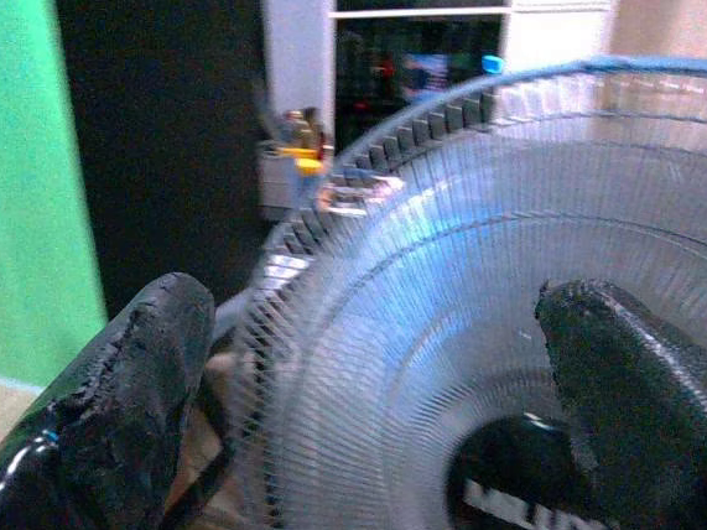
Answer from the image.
As far as I can tell, the point at [114, 369] is 6.7 cm from the camera.
The point at [589, 325] appears at a camera distance of 8.4 cm.
From where the picture was taken, the point at [320, 358] is about 27.1 cm away.
Of the point at [121, 416] and the point at [296, 237], the camera is closer to the point at [121, 416].
Seen from the camera, the point at [617, 155] lies at a depth of 21.6 cm.
The point at [94, 467] appears at a camera distance of 6.1 cm.
